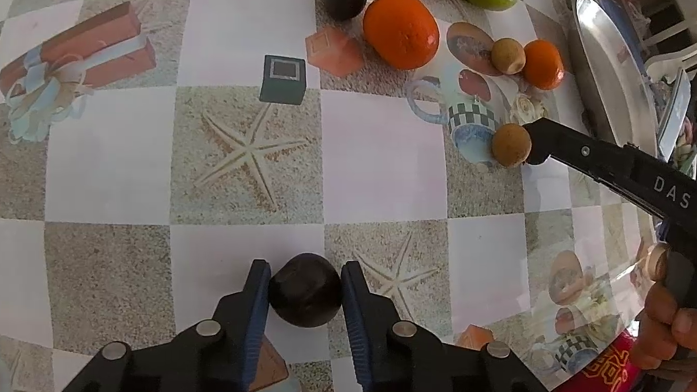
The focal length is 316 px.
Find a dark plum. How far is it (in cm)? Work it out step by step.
Pixel: (306, 290)
Endpoints: (280, 317), (334, 267)
Span in pixels = sqrt((334 - 280)**2 + (317 - 267)**2) = 74 px
Physical span ~ 2.8 cm
Distance from the camera = focal length * physical span / span in pixels = 316 * 2.8 / 74 = 12.0 cm
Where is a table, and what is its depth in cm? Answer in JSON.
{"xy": [244, 29], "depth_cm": 14.0}
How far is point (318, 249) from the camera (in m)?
0.136
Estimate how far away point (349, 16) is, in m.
0.144
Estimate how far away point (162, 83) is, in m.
0.129
